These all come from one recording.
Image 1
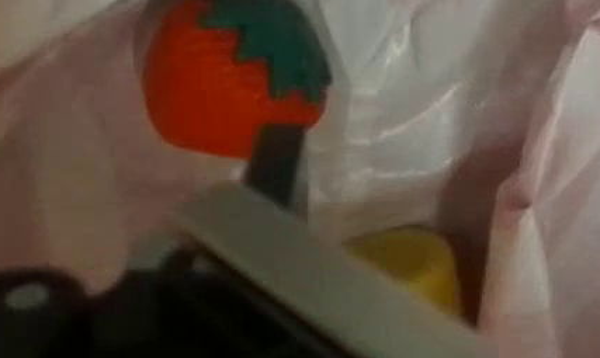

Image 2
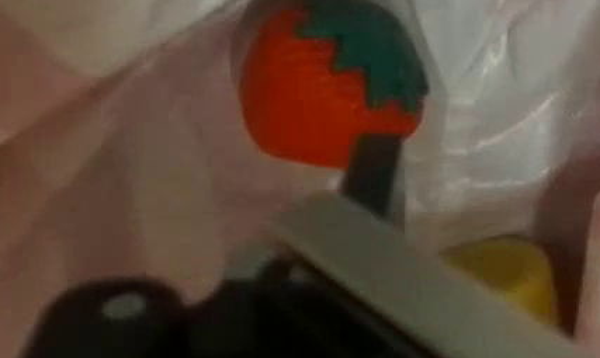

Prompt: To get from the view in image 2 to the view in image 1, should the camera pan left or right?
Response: Right

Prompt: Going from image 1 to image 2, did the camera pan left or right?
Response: Left

